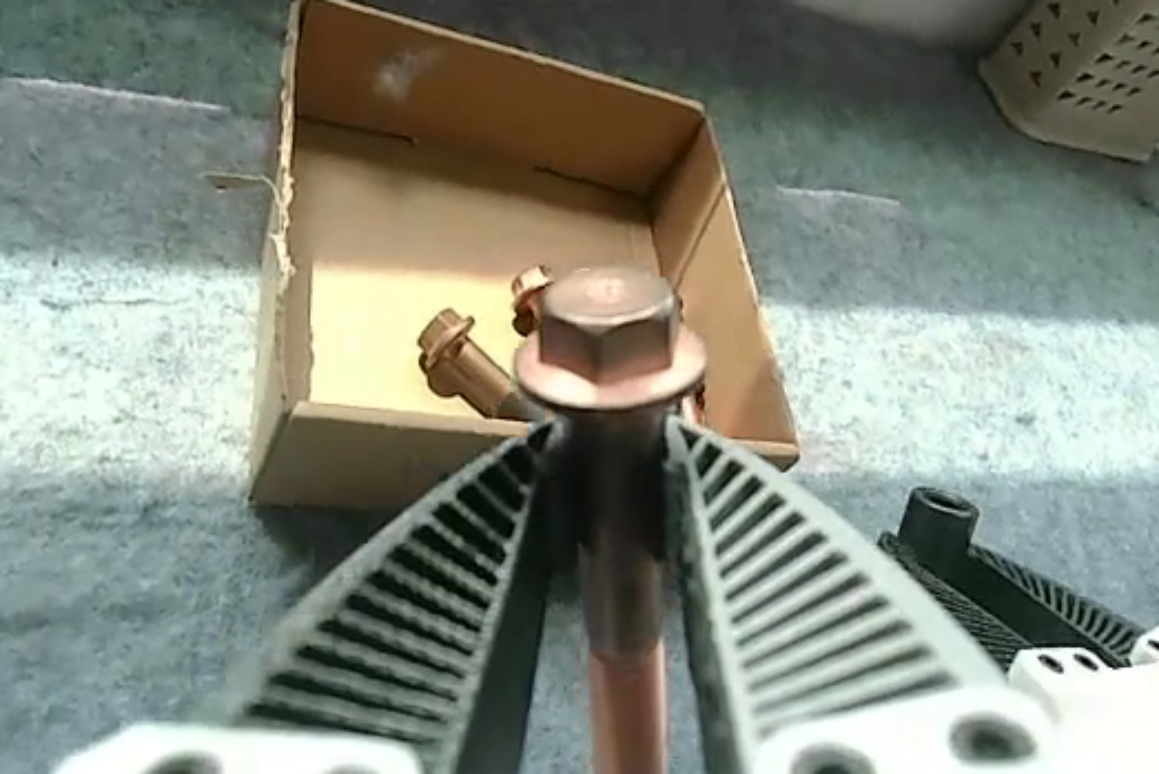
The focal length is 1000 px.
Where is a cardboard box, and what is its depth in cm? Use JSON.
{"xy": [446, 160], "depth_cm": 37.9}
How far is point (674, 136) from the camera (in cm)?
38.8
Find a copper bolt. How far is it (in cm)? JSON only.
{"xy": [457, 367], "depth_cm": 31.0}
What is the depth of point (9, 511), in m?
0.241
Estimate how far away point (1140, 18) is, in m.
0.571
